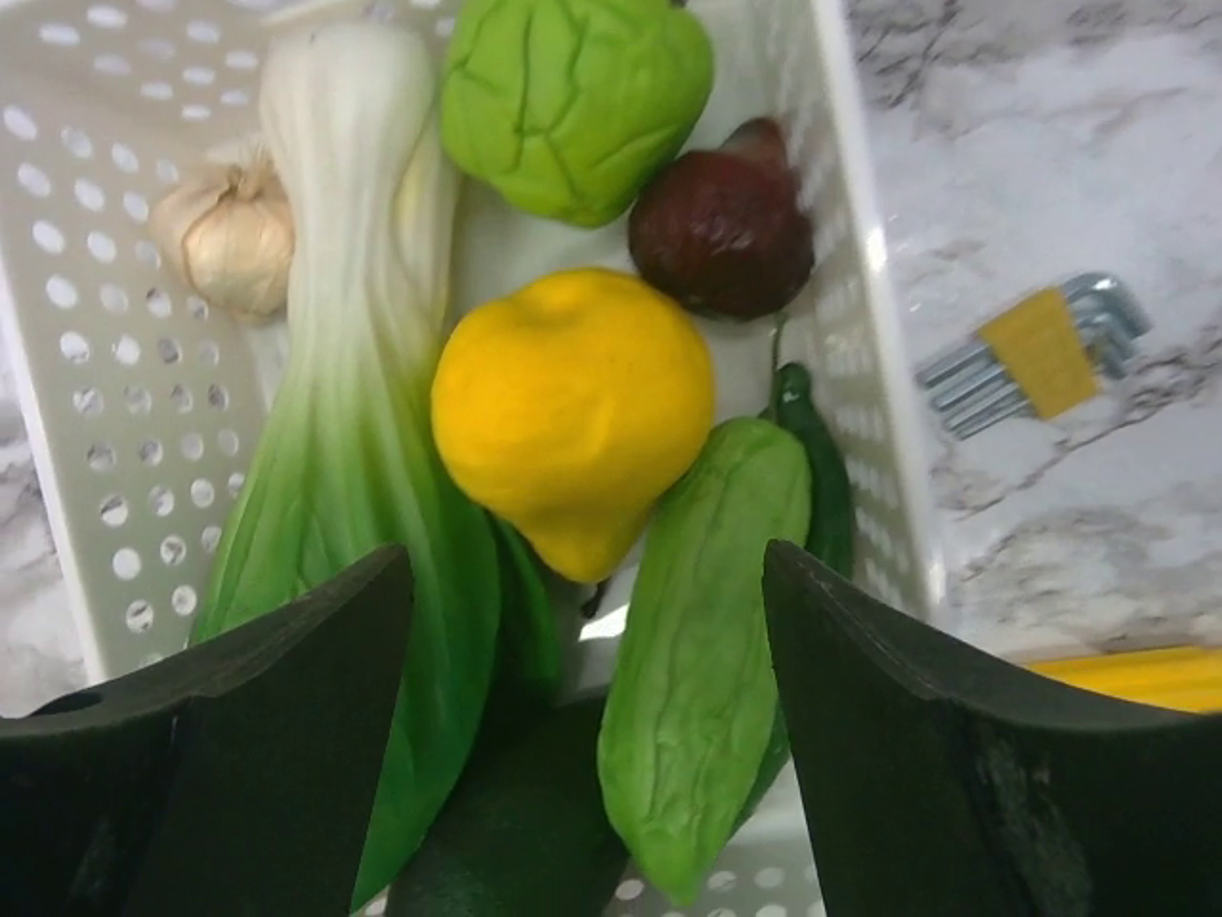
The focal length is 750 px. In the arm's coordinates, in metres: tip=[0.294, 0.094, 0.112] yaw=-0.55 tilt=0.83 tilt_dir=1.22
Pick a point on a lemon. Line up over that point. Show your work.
Lemon: at (564, 392)
Going straight down, the gripper lands at: (636, 523)
Gap right in the picture ≈ -0.011 m
Gap up in the picture ≈ 0.035 m
Picture right, in the arm's axes = (cos(yaw), sin(yaw)) = (cos(-0.55), sin(-0.55)) = (0.853, -0.523)
Picture up, in the arm's axes = (-sin(yaw), cos(yaw)) = (0.523, 0.853)
Move = gap right · picture right + gap up · picture up = -0.011 · (0.853, -0.523) + 0.035 · (0.523, 0.853) = (0.009, 0.036) m
Target = tip + move = (0.294, 0.094) + (0.009, 0.036) = (0.303, 0.130) m
Length of the move = √(0.009² + 0.036²) = 0.037 m
Lined up already (within 0.02 m)? 0.037 ≥ 0.02, so no
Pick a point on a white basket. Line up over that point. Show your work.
White basket: at (86, 363)
Going straight down, the gripper lands at: (636, 523)
Gap right in the picture ≈ -0.145 m
Gap up in the picture ≈ 0.045 m
Picture right, in the arm's axes = (cos(yaw), sin(yaw)) = (cos(-0.55), sin(-0.55)) = (0.853, -0.523)
Picture up, in the arm's axes = (-sin(yaw), cos(yaw)) = (0.523, 0.853)
Move = gap right · picture right + gap up · picture up = -0.145 · (0.853, -0.523) + 0.045 · (0.523, 0.853) = (-0.100, 0.114) m
Target = tip + move = (0.294, 0.094) + (-0.100, 0.114) = (0.194, 0.208) m
Length of the move = √((-0.100)² + 0.114²) = 0.152 m
Lined up already (within 0.02 m)? 0.152 ≥ 0.02, so no
